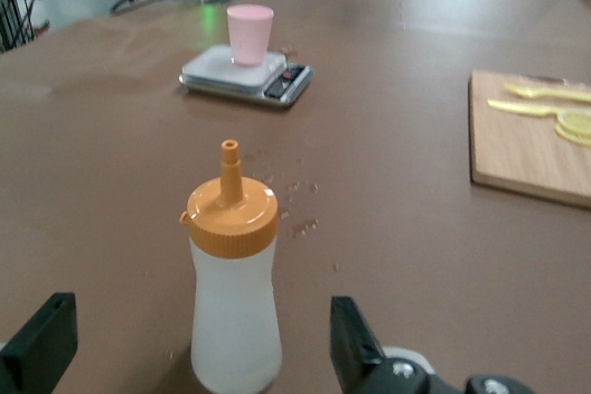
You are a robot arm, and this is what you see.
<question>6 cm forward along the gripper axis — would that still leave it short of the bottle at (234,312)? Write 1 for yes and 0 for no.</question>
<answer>1</answer>
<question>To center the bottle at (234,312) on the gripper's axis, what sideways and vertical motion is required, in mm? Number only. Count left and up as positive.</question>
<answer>[-11, -60]</answer>
